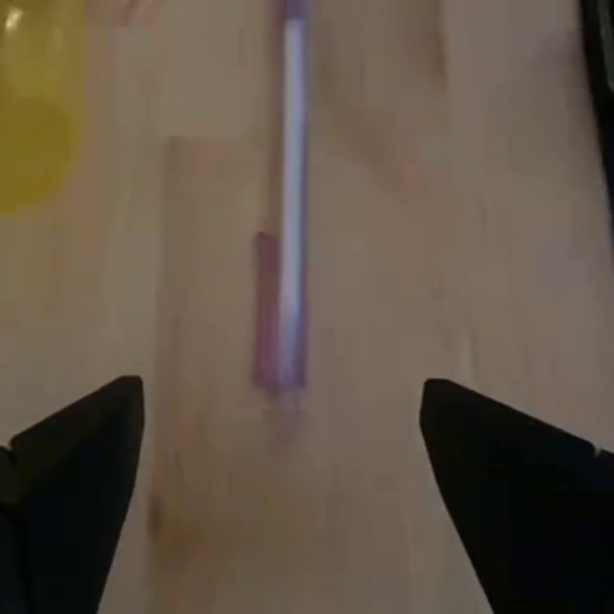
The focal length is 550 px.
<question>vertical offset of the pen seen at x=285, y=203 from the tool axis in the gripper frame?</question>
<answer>up by 3.0 cm</answer>
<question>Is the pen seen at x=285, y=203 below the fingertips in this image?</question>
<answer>no</answer>
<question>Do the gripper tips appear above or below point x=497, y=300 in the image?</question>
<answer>below</answer>
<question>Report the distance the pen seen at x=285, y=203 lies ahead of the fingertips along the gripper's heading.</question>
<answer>roughly 6.5 cm</answer>
